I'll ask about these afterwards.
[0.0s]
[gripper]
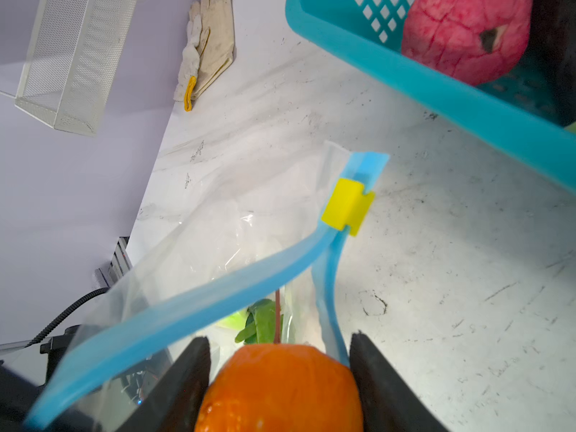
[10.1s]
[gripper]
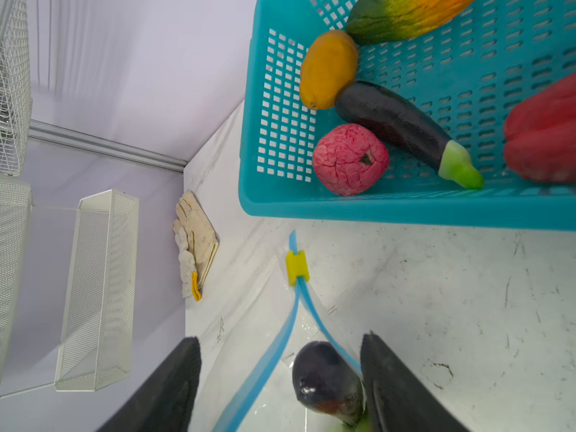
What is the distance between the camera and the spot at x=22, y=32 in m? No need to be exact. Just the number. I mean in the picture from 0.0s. 0.37
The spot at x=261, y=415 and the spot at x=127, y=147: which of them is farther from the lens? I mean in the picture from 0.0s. spot at x=127, y=147
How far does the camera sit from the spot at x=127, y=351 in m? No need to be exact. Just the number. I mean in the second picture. 0.44
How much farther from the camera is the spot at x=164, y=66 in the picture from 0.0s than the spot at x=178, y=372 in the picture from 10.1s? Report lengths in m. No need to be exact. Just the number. 0.46
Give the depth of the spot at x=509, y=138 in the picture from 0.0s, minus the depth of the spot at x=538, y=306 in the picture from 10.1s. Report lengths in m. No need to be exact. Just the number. -0.09
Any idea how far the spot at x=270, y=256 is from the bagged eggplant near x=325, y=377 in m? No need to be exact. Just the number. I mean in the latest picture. 0.24
